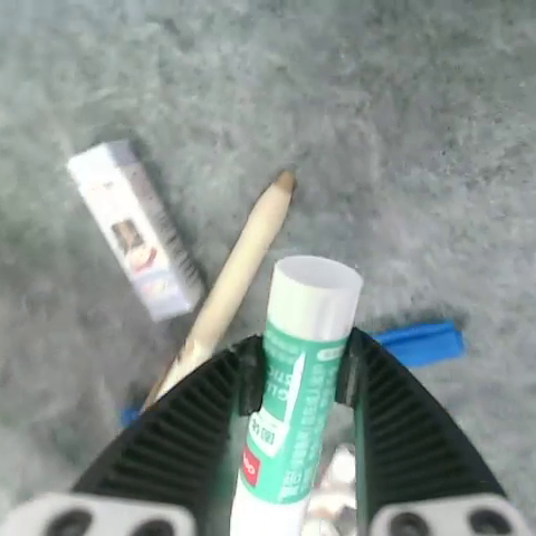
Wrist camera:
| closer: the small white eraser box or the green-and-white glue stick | green-and-white glue stick |
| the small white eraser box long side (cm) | 6.1 |
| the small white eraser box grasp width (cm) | 2.1 |
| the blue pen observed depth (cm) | 18.2 |
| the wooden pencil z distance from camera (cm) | 18.1 |
